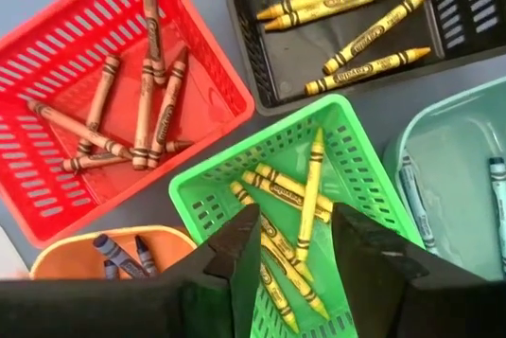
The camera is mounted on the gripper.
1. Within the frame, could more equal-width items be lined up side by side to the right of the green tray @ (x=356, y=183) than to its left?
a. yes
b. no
b
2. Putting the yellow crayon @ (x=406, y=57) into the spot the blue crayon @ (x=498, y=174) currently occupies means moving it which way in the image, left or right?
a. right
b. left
a
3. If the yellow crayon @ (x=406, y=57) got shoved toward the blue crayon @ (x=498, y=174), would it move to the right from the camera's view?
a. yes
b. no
a
